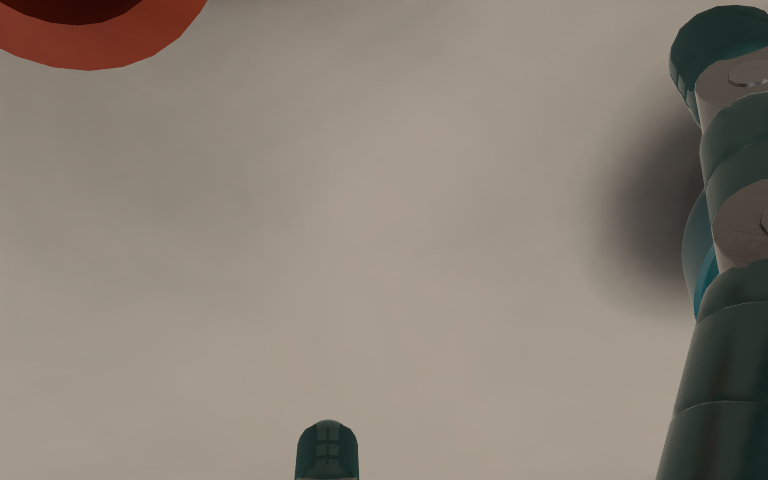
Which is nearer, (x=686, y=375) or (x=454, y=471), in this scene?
(x=686, y=375)

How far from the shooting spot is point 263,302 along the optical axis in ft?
0.938

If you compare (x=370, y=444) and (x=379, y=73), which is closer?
(x=379, y=73)

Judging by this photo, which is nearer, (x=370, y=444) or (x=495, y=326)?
(x=495, y=326)

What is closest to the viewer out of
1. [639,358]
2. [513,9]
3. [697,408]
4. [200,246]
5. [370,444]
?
[697,408]

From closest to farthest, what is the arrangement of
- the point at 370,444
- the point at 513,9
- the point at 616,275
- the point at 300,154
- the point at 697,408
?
the point at 697,408
the point at 513,9
the point at 300,154
the point at 616,275
the point at 370,444

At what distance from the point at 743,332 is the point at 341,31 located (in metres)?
0.180

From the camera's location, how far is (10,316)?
0.282 metres

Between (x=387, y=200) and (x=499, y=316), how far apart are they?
0.089 metres

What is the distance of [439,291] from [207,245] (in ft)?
0.354

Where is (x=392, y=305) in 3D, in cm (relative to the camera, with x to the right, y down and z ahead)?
(0.4, 3.1, 29.2)

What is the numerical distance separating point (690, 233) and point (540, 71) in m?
0.087

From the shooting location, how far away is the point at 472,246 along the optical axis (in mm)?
274

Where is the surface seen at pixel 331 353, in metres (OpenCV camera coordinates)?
(-0.027, 0.058, 0.309)

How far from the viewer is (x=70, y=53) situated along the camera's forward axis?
134 mm

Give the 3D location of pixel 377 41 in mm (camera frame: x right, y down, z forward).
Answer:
(-2, -71, 217)

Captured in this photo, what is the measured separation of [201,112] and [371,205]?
7.7cm

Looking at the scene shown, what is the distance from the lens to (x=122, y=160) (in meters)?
0.238

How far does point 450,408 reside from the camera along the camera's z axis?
1.115 ft

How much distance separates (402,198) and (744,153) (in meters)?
0.179

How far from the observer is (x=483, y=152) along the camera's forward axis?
0.246 m

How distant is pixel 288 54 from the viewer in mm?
218

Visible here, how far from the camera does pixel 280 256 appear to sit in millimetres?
271
